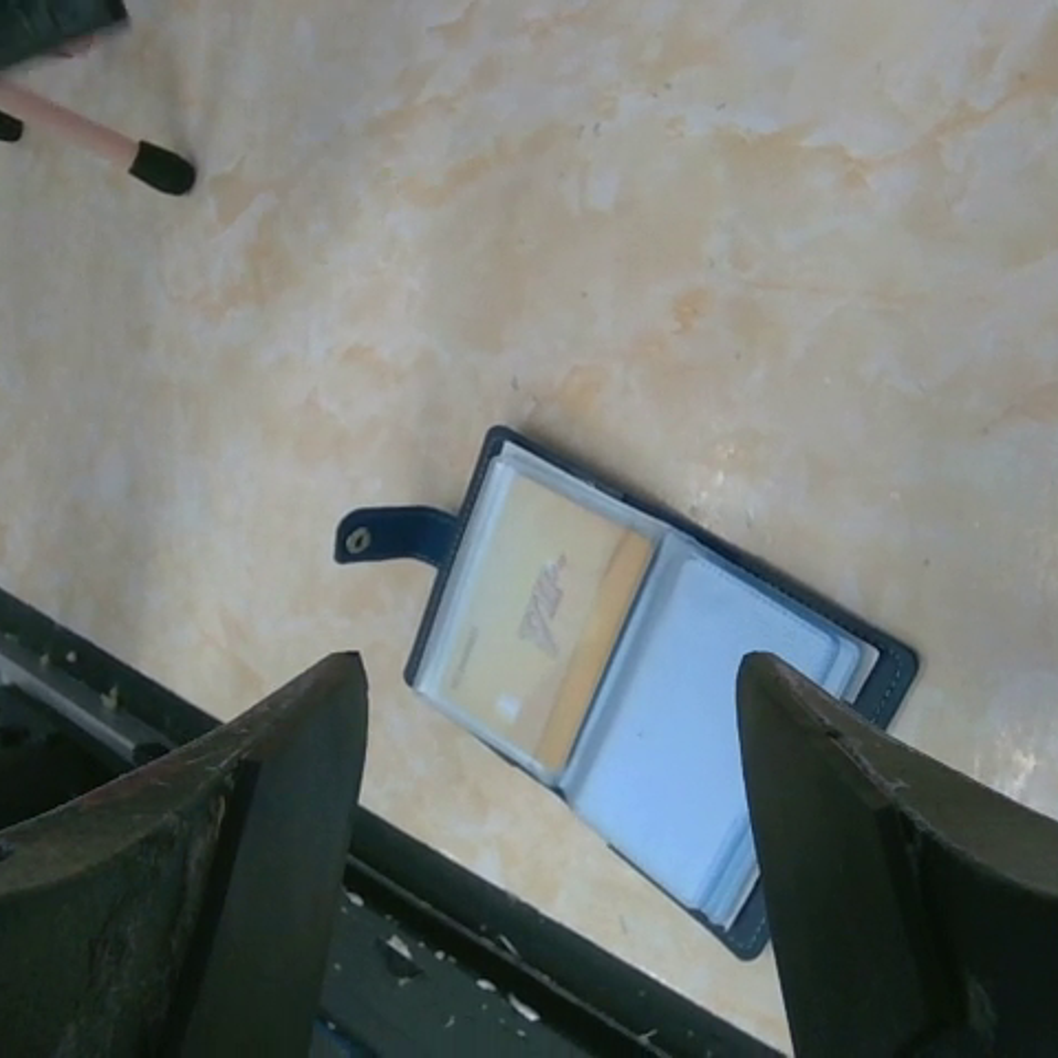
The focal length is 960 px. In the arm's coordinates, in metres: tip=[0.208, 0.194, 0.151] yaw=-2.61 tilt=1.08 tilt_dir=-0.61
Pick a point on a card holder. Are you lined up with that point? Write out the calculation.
Card holder: at (598, 607)
Spot straight below the gripper: (861, 639)
Error right in the image ≈ -0.084 m
Error up in the image ≈ 0.007 m
Image right, in the arm's axes = (cos(yaw), sin(yaw)) = (cos(-2.61), sin(-2.61)) = (-0.862, -0.507)
Image up, in the arm's axes = (-sin(yaw), cos(yaw)) = (0.507, -0.862)
Move = error right × image right + error up × image up = -0.084 × (-0.862, -0.507) + 0.007 × (0.507, -0.862) = (0.076, 0.037) m
Goal = tip + move = (0.208, 0.194) + (0.076, 0.037) = (0.284, 0.231) m
Length of the move = √(0.076² + 0.037²) = 0.085 m
Lined up (within 0.02 m)? 0.085 ≥ 0.02, so no
